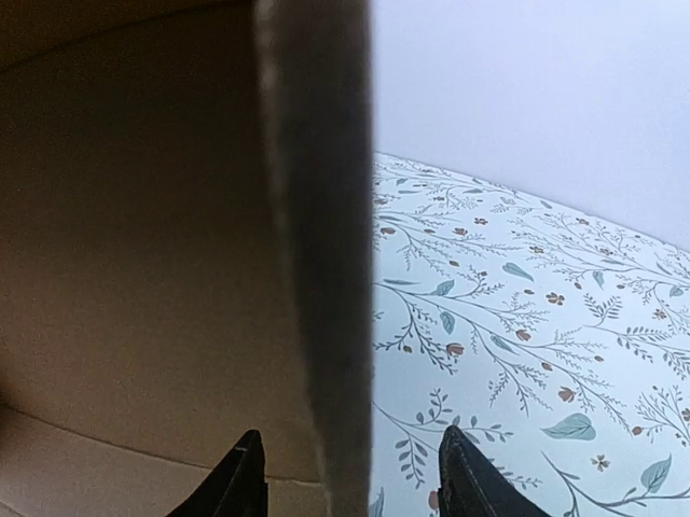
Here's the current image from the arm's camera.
The surface at (x=166, y=214) — depth? [cm] Just the number.
Answer:
8.2
The surface at (x=638, y=226) — depth? [cm] Just the number.
Answer:
37.2
The surface at (x=529, y=242) — depth? [cm] Just the number.
Answer:
34.2
The surface at (x=244, y=85) — depth? [cm] Just the number.
Answer:
6.7
The surface at (x=53, y=226) — depth? [cm] Just the number.
Answer:
8.5
The surface at (x=206, y=368) — depth? [cm] Just the number.
Answer:
10.8
